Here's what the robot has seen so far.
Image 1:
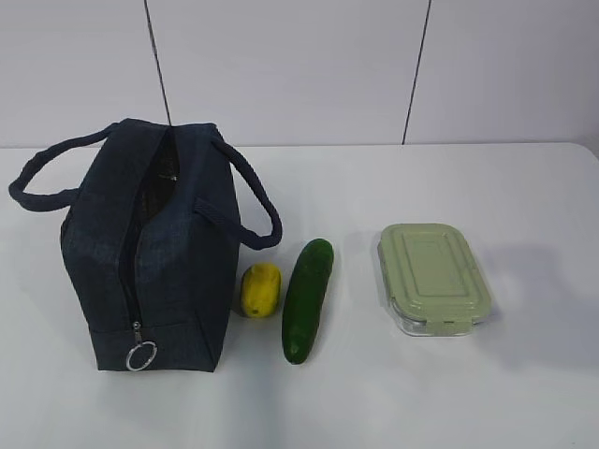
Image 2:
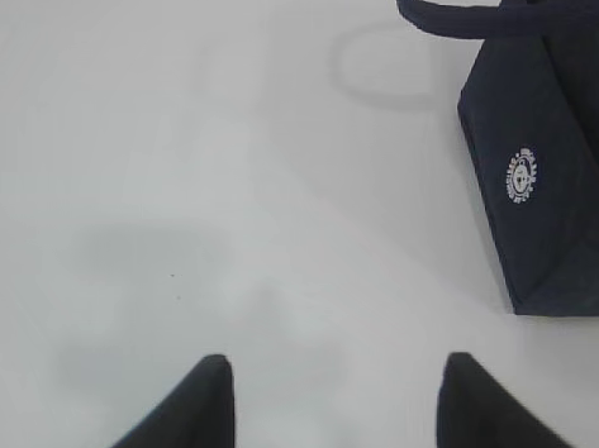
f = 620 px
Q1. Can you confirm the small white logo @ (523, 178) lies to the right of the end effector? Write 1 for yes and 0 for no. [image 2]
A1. 1

